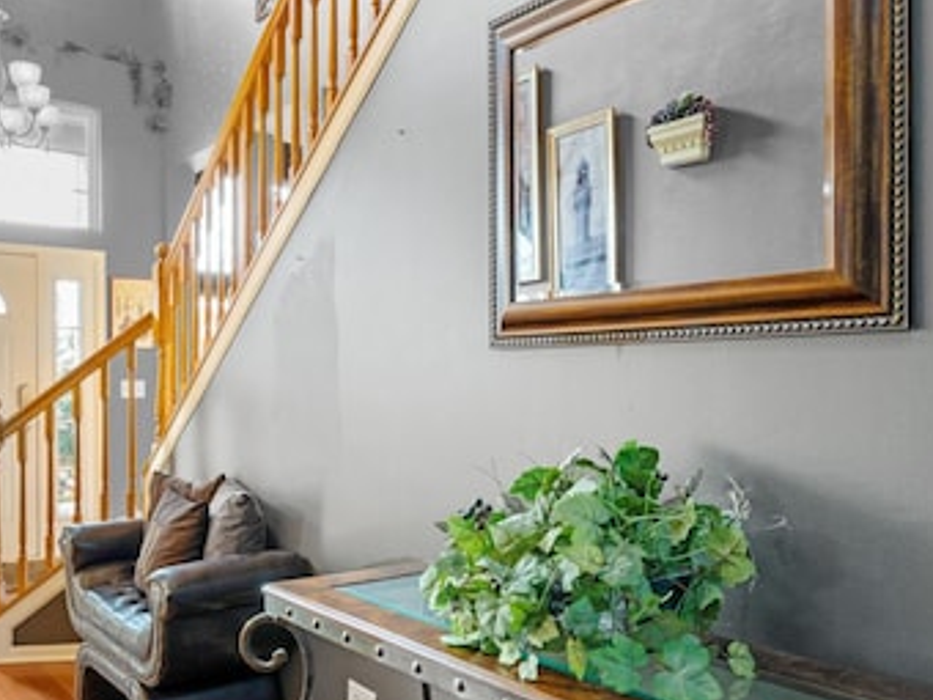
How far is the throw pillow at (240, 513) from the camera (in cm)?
298.8
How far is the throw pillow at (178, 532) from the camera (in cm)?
317.2
